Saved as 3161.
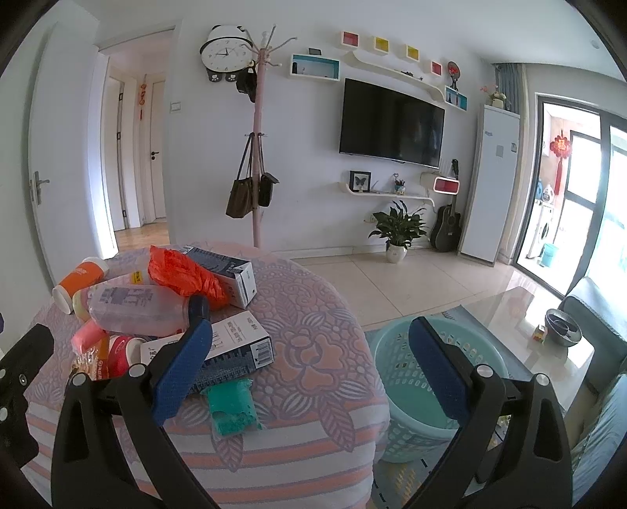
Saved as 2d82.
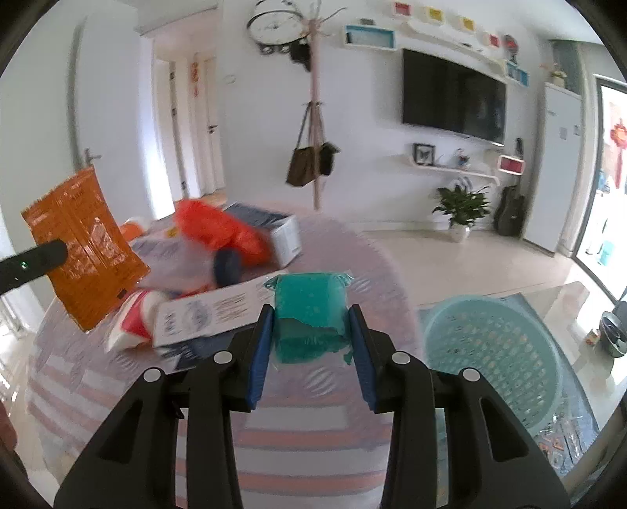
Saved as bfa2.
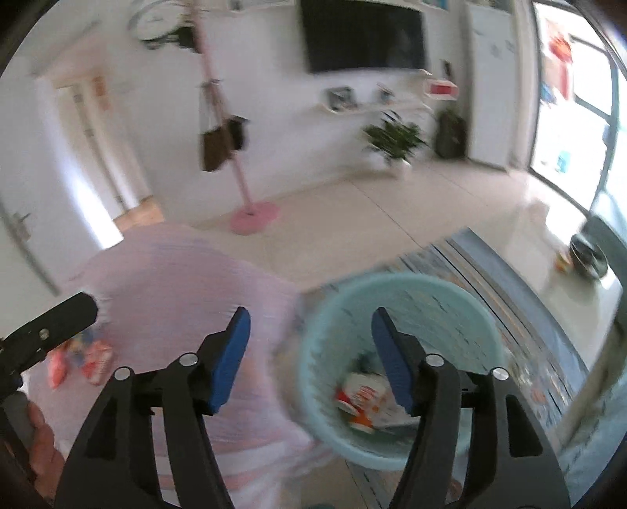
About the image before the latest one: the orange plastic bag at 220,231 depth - 0.2 meters
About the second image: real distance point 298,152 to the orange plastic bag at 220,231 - 1.3 meters
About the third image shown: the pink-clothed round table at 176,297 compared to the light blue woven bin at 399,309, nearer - the pink-clothed round table
